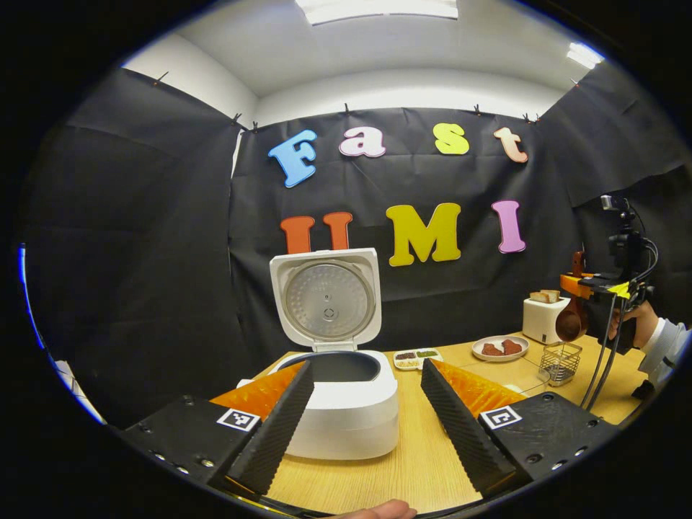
**Tell me how far it is between the plate at column 500, row 349 and the rice cooker at column 346, row 404. [m] Answer in JSON.**
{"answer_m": 0.672}

**closer to camera: the spot at pixel column 266, row 268 or the plate at column 500, row 349? Answer in JSON.**
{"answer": "plate at column 500, row 349"}

**Which would the camera see as farther away: the spot at pixel column 505, row 213 or the rice cooker at column 346, row 404? Answer in JSON.**
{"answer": "spot at pixel column 505, row 213"}

**Is the spot at pixel column 483, row 399 further away from the camera than the spot at pixel column 339, row 392? Answer in JSON.**
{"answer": false}

**Give me the range from the camera to the spot at pixel column 502, row 114. [m] Answer in JSON.**
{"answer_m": 0.944}

